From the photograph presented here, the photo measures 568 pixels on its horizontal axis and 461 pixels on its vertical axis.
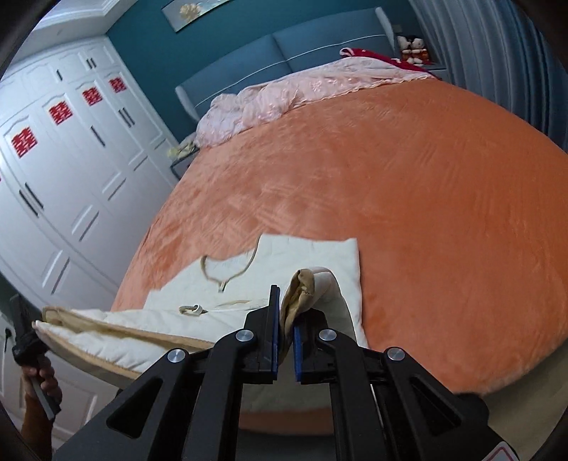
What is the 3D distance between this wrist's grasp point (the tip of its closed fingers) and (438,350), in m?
0.22

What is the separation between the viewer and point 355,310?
0.885 ft

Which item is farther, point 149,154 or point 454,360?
point 149,154

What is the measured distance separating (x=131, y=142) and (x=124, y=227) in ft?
2.63

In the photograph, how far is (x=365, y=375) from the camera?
57 millimetres

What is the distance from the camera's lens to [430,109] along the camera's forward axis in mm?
594

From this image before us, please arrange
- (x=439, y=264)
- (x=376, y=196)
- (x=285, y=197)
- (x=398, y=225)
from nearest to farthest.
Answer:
(x=439, y=264)
(x=398, y=225)
(x=376, y=196)
(x=285, y=197)

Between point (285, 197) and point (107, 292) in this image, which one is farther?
point (107, 292)

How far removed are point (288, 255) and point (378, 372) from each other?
0.33 m

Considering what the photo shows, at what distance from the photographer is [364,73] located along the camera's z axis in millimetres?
1033

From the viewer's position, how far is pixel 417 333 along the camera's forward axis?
224 millimetres

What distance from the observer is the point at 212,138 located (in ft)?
4.51

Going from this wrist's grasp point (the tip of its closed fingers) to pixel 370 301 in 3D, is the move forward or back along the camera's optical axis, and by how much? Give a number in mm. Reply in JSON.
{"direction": "forward", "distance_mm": 160}

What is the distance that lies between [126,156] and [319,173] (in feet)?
5.62

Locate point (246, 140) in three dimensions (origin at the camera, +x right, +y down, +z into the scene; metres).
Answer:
(-0.212, -0.546, 1.128)

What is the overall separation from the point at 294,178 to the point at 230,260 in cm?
30.7

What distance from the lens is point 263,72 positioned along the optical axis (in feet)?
4.56

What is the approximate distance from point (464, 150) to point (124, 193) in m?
1.96

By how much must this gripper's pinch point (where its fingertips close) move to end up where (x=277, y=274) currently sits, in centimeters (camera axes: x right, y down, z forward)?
(-1.3, 2.3, 24.2)

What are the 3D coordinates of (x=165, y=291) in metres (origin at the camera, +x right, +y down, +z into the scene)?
(-0.300, 0.132, 0.490)

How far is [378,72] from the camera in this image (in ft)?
3.28

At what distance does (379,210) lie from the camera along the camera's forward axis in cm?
39.7

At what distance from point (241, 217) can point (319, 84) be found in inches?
44.29

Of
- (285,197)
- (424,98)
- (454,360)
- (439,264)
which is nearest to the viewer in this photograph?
(454,360)

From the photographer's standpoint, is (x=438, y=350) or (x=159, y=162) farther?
(x=159, y=162)

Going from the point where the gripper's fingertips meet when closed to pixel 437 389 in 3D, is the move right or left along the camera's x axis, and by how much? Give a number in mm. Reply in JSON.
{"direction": "right", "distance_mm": 48}

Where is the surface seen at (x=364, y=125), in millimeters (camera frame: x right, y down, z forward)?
(287, -412, 685)
